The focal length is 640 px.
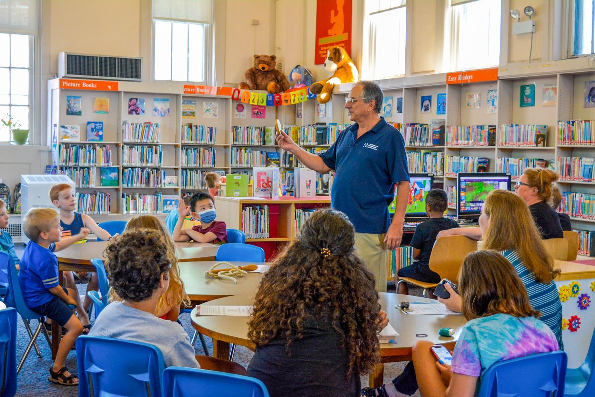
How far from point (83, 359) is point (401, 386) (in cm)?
136

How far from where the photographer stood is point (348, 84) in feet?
31.1

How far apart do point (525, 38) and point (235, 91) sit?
4.85 metres

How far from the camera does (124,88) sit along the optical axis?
9.87m

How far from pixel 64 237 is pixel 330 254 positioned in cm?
333

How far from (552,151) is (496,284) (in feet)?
17.8

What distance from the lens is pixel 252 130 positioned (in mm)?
10867

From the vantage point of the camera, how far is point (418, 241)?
5305 mm

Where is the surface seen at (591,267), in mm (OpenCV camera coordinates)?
(1625, 383, 3525)

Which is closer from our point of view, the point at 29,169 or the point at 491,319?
the point at 491,319

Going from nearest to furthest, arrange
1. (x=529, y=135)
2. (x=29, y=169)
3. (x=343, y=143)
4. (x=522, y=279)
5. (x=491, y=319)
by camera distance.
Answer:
(x=491, y=319) → (x=522, y=279) → (x=343, y=143) → (x=529, y=135) → (x=29, y=169)

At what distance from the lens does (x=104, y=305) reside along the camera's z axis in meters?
3.00

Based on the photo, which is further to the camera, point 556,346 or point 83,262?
point 83,262

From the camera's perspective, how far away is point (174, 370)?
177 cm

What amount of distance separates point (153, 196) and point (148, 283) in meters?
8.23

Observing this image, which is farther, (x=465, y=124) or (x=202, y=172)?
(x=202, y=172)

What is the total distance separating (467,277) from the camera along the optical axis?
2104mm

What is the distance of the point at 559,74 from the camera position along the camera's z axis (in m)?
6.71

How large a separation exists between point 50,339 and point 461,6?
659cm

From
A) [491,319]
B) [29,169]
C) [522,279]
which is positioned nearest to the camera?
[491,319]

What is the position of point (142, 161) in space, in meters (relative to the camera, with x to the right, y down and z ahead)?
(-2.43, -0.58, 10.03)

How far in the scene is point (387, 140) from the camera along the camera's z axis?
345 centimetres

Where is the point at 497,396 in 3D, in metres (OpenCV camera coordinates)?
(0.60, 0.60, 1.93)
